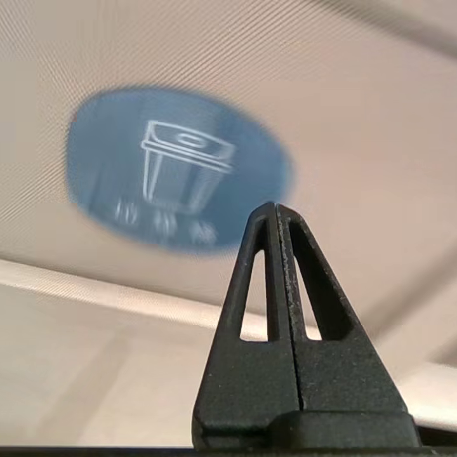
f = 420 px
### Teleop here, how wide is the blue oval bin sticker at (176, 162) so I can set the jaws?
Somewhere near 9.5 cm.

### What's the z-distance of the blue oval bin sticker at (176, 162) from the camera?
Roughly 17.7 cm from the viewpoint.

